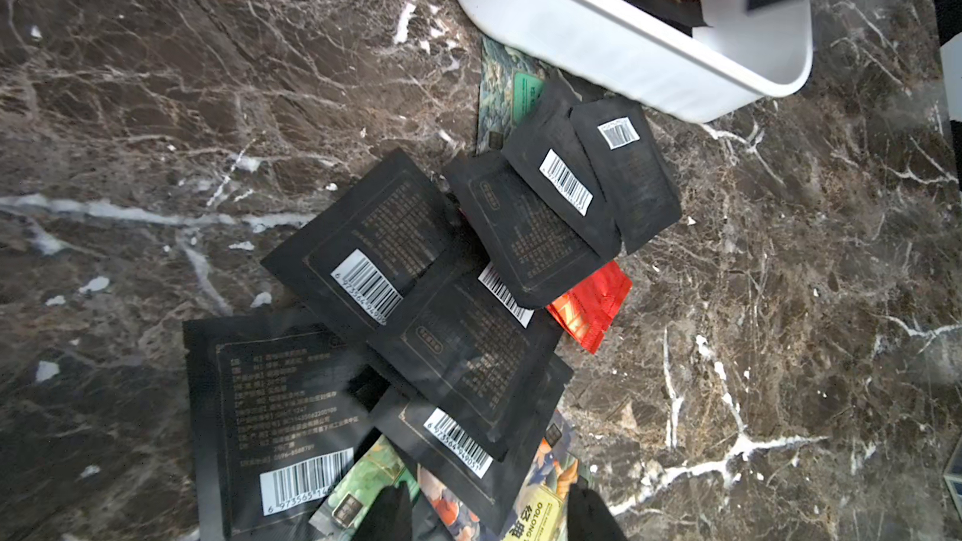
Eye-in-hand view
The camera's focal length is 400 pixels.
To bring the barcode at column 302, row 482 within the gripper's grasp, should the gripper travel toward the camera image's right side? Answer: no
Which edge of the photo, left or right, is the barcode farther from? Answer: right
